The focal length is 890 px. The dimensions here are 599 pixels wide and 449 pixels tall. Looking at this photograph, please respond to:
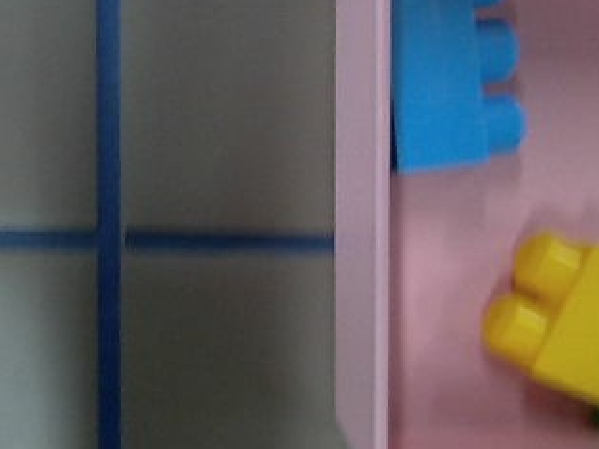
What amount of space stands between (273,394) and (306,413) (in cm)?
1.8

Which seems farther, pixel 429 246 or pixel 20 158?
pixel 429 246

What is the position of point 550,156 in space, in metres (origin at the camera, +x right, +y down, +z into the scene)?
(0.115, -0.031, 0.424)

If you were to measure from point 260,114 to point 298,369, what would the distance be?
0.120 m

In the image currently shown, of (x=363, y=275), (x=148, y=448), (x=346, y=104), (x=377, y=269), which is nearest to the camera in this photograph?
(x=377, y=269)

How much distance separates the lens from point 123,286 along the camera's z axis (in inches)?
15.72

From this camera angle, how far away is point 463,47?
0.376 metres

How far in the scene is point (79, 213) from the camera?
39.4cm

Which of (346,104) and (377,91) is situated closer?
(377,91)

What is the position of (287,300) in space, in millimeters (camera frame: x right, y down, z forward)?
(-6, 35, 413)

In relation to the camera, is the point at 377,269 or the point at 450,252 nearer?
the point at 377,269

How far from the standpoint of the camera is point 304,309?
1.360 feet

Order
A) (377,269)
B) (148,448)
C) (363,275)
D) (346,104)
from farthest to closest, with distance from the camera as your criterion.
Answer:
(148,448) > (346,104) > (363,275) > (377,269)

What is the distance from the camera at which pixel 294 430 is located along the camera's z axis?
419 millimetres

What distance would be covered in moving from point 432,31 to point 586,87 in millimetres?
93

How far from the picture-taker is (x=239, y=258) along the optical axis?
407 mm

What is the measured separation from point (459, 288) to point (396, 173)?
6.2 centimetres

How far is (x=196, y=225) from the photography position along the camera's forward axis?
0.403 meters

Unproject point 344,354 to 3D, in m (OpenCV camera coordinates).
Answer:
(0.020, 0.057, 0.389)

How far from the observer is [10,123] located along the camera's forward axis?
1.263ft

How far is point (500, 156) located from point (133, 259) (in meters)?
0.175

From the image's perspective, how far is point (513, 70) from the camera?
1.319ft

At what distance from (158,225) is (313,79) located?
0.315 ft
